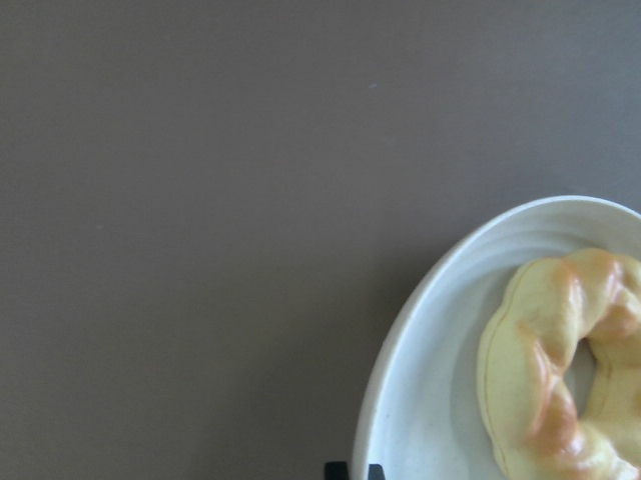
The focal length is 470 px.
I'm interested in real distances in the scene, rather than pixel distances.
point column 528, row 143 → point column 414, row 234 length	5.7 cm
point column 85, row 142 → point column 418, row 182 length	12.1 cm
point column 620, row 188 → point column 461, row 149 length	6.7 cm
point column 620, row 188 distance to camera	18.4 cm
